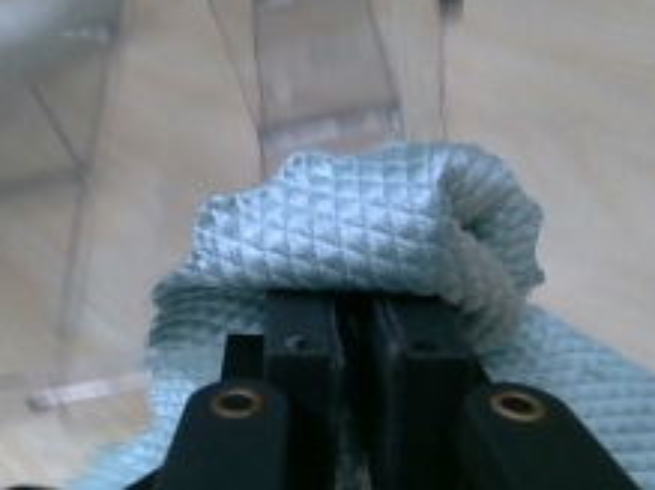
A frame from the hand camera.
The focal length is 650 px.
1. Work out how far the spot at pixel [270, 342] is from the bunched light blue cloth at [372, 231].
2.2 cm.
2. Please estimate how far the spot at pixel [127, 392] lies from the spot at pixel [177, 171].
7.3 cm.
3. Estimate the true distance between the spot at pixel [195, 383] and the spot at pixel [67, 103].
15.7 cm.
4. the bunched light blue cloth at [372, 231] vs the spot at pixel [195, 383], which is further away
The spot at pixel [195, 383].
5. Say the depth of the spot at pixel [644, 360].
13.8 cm.
